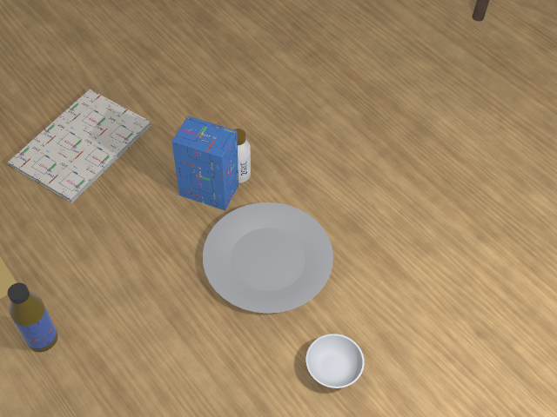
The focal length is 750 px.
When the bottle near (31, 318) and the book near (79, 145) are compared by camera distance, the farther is the book.
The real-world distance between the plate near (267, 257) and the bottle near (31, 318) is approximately 0.43 meters.
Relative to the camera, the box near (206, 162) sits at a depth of 1.34 meters.
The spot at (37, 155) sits 1.50 meters from the camera.
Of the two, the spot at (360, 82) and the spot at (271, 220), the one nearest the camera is the spot at (271, 220).
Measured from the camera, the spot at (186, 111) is 1.59 meters away.
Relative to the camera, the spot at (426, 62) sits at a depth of 1.70 meters.
